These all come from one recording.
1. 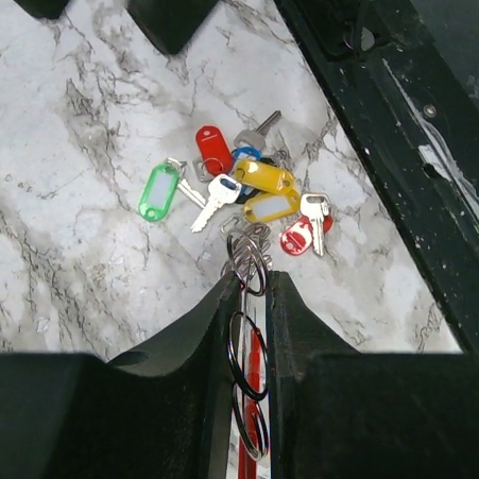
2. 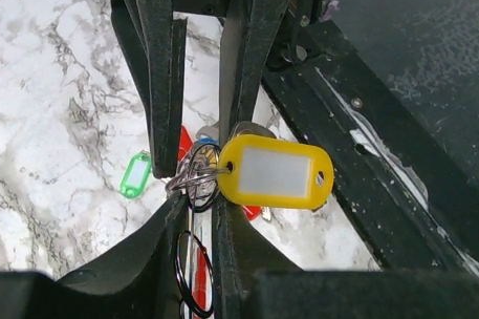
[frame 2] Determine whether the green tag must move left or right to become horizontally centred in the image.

Right

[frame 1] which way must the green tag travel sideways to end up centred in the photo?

Right

